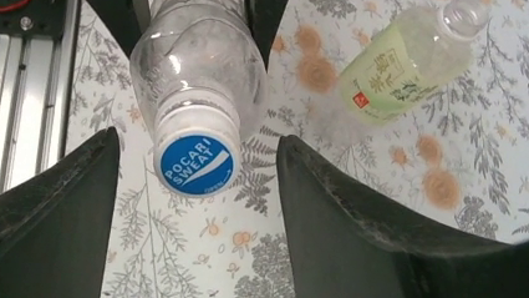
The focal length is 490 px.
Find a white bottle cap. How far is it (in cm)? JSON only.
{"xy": [198, 145], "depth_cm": 16.1}
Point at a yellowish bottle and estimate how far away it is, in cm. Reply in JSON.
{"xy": [420, 52], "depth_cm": 34.7}
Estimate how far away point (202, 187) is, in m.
0.168
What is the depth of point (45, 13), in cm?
49.2
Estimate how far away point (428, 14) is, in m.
0.347
